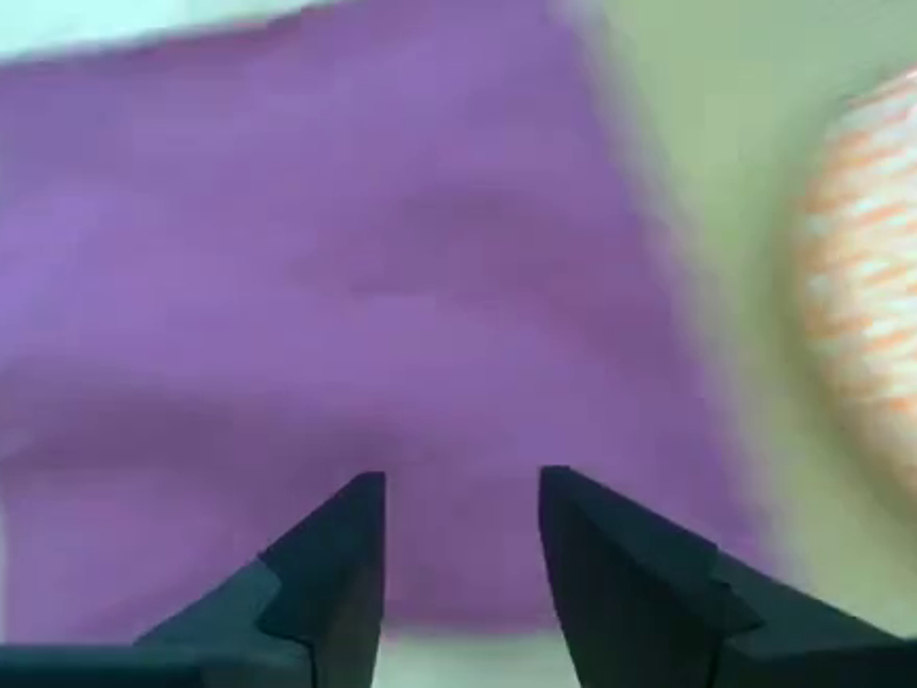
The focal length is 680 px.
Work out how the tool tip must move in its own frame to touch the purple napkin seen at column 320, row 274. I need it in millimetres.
41 millimetres to the left; 9 millimetres up; 139 millimetres forward
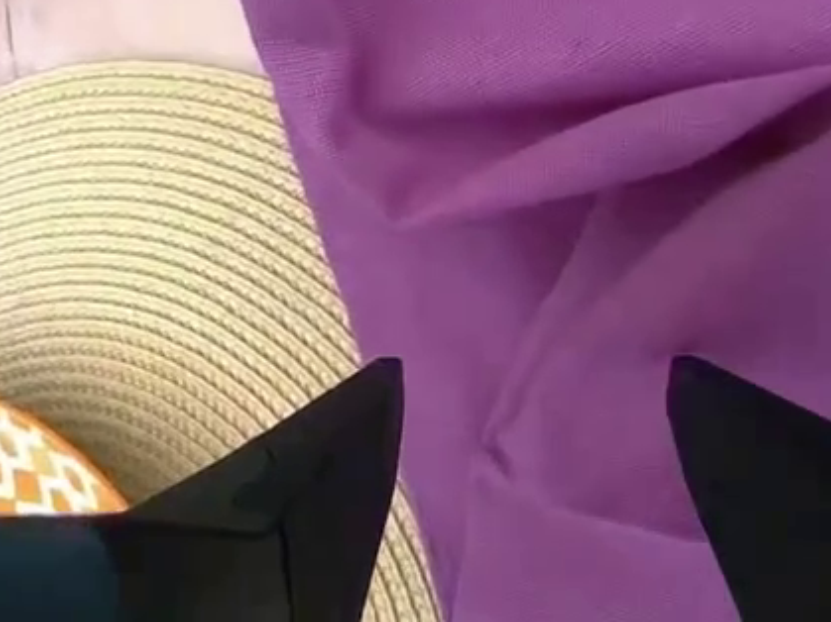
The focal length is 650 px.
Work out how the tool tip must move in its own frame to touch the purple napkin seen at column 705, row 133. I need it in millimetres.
31 millimetres to the right; 38 millimetres up; 19 millimetres forward
